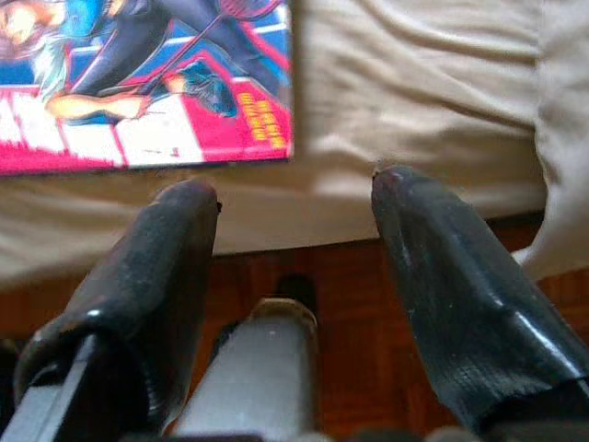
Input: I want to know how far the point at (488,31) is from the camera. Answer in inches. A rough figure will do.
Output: roughly 8 inches
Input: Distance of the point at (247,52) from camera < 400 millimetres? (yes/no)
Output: yes
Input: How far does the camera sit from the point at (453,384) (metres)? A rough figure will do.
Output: roughly 0.06 metres
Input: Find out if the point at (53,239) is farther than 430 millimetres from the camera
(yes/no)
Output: no
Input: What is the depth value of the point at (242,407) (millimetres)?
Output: roughly 178 millimetres
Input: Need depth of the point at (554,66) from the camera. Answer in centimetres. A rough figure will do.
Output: roughly 18 centimetres
